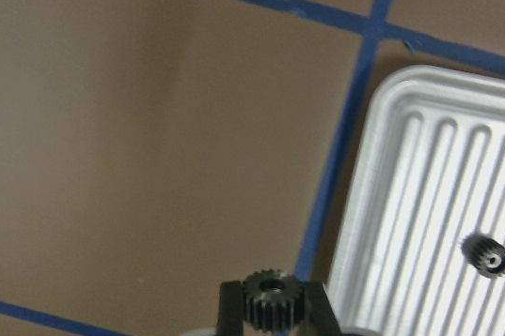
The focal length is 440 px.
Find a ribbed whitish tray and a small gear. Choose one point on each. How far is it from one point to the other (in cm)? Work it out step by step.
Ribbed whitish tray: pixel (448, 170), depth ≈ 26.0 cm
Small gear: pixel (274, 309), depth ≈ 13.8 cm
Difference in the image plane ≈ 12.0 cm
Depth difference = 26.0 - 13.8 = 12.2 cm
Straight-line distance = √(difference in the image plane² + depth difference²) = √(12.0² + 12.2²) = 17.1 cm
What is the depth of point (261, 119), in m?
0.261
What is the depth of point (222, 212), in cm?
27.6
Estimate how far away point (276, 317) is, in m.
0.139
